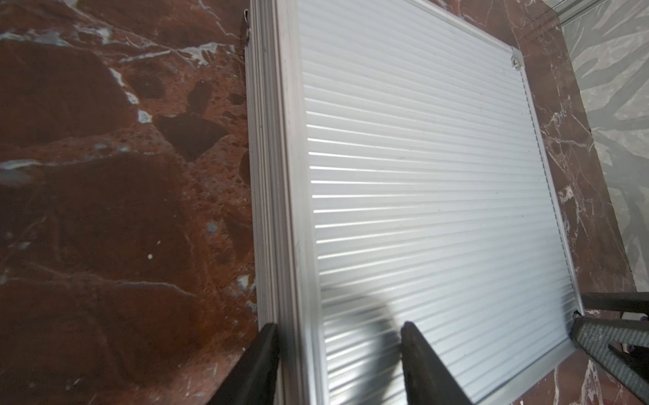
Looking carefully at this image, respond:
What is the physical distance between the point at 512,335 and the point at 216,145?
17.7cm

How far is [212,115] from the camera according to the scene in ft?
0.461

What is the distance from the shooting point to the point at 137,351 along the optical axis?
0.112 m

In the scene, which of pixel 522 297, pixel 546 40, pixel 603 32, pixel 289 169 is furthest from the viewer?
pixel 603 32

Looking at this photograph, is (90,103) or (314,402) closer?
(314,402)

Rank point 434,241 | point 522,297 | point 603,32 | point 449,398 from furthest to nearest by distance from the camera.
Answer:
1. point 603,32
2. point 522,297
3. point 434,241
4. point 449,398

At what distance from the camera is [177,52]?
13.7 cm

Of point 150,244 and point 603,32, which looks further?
point 603,32

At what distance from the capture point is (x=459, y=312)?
0.365 ft

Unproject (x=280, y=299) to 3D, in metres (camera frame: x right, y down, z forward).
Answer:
(-0.015, 0.032, 0.092)

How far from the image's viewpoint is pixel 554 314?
0.476 feet

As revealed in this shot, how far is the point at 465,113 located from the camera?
0.466ft

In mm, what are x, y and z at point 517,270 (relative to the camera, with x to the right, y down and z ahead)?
(107, 35, 136)

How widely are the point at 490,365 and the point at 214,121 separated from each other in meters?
0.176

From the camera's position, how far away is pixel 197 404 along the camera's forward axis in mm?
119

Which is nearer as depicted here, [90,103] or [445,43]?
[90,103]

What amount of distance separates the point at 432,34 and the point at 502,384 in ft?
0.564

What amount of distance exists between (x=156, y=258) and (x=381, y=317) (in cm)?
10.1

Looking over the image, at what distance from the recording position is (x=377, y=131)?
4.31 inches

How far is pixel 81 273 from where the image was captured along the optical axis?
10.9 centimetres

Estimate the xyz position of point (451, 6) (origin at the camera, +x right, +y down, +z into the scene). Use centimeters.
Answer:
(14.6, -21.1, 27.8)

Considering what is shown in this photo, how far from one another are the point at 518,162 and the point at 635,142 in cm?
52.6

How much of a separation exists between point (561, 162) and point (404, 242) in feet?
1.344
